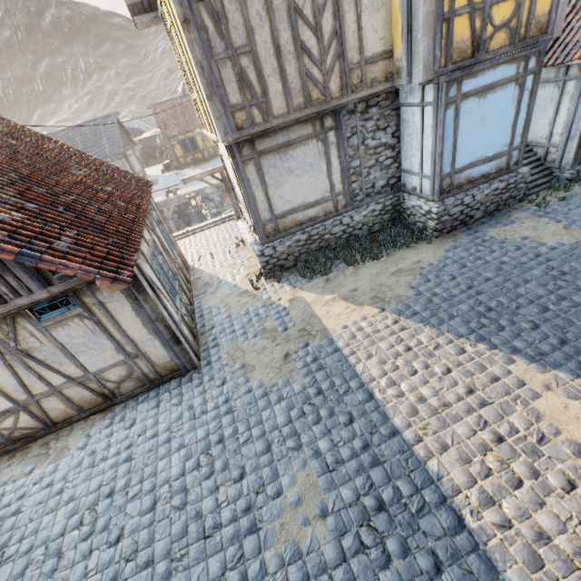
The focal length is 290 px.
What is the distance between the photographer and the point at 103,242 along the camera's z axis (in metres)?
5.06

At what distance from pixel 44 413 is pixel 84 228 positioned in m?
4.04

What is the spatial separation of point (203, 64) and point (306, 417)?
23.6ft

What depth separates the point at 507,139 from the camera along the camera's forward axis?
26.5 feet

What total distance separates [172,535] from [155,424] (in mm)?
2096

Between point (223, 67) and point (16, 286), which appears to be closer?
point (16, 286)

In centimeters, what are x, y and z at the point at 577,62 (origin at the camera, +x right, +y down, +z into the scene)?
(765, -608, 773)

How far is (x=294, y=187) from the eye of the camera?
328 inches

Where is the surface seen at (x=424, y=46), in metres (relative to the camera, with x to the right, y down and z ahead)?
(2.88, -5.24, 6.24)

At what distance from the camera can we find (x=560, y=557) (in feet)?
10.5

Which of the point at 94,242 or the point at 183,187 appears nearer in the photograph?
the point at 94,242

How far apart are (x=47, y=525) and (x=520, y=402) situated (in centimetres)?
793

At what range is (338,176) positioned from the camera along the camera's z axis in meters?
8.61

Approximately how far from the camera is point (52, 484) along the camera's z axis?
5.40 m

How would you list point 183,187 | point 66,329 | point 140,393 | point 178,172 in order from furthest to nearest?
point 178,172, point 183,187, point 140,393, point 66,329

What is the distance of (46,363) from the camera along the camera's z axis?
5.56m

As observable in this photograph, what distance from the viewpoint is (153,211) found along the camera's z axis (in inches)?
362

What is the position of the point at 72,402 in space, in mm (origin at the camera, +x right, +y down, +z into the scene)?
(-4612, 2368, 6137)

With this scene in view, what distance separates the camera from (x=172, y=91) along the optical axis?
76.5 m

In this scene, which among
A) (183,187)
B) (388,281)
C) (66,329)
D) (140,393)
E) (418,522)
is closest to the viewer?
(418,522)

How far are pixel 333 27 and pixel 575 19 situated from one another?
24.3 feet

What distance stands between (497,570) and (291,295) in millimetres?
6215

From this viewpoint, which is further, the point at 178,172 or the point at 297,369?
the point at 178,172
